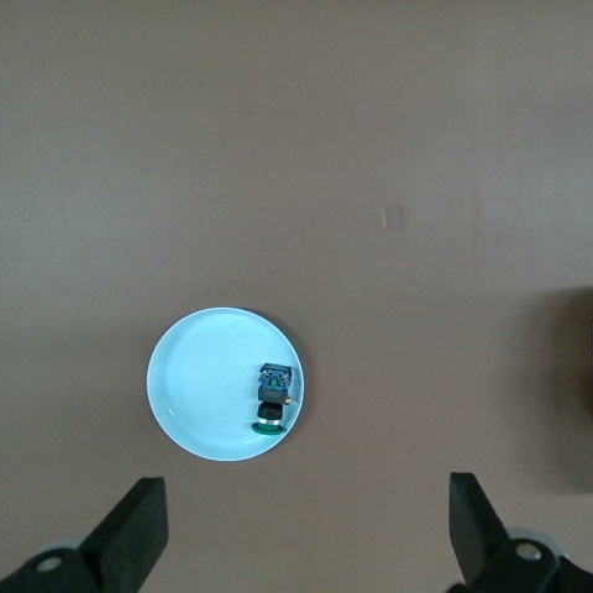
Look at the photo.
Input: How wide must the gripper open to fit around the light blue plate?
Output: 18.4 centimeters
